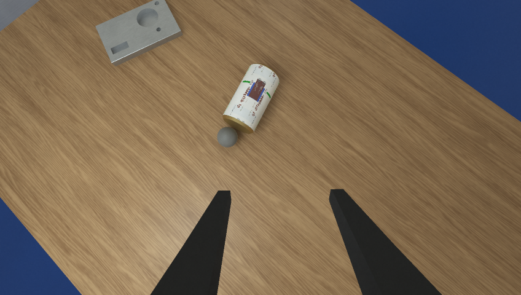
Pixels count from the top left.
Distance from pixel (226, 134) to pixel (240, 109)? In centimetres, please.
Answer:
5.4
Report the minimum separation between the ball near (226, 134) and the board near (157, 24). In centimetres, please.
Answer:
24.5
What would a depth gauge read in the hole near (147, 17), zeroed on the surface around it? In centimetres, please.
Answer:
1.2
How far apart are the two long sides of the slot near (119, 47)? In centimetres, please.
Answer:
1.6
